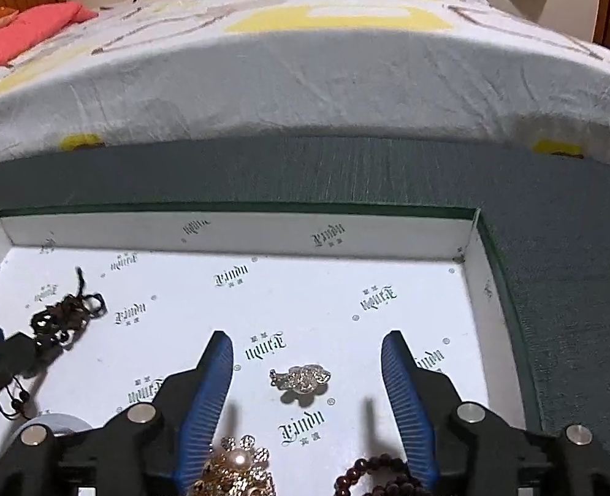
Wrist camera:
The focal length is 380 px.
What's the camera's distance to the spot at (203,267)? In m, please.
0.204 metres
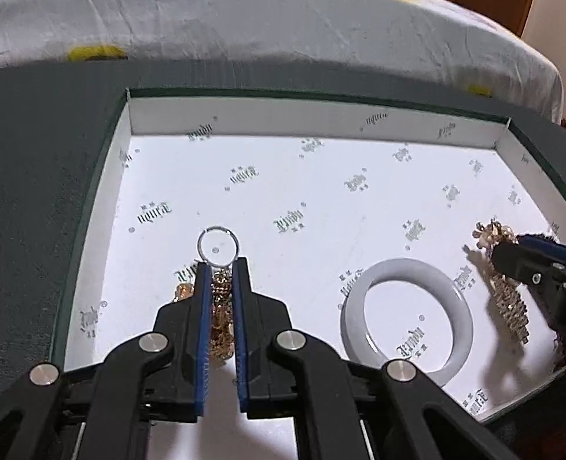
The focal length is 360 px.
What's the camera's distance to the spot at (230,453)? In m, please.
0.111 metres
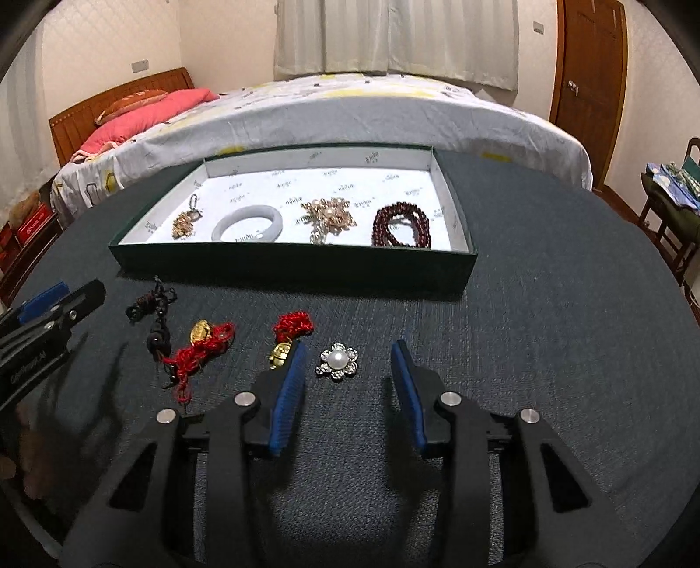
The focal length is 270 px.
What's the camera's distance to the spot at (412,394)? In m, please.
0.079 metres
